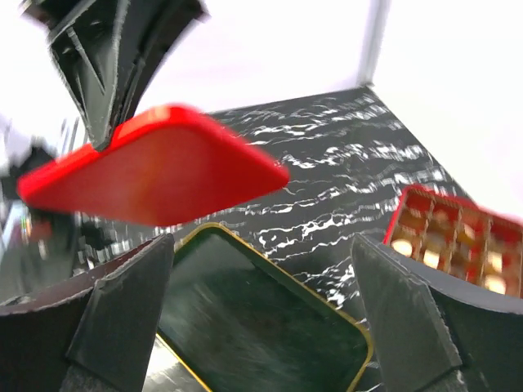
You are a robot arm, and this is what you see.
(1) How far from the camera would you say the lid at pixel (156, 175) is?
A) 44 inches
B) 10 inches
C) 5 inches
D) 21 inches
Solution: B)
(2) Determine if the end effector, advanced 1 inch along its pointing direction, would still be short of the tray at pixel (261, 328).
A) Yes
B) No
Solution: A)
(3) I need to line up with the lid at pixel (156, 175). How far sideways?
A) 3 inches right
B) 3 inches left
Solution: B)
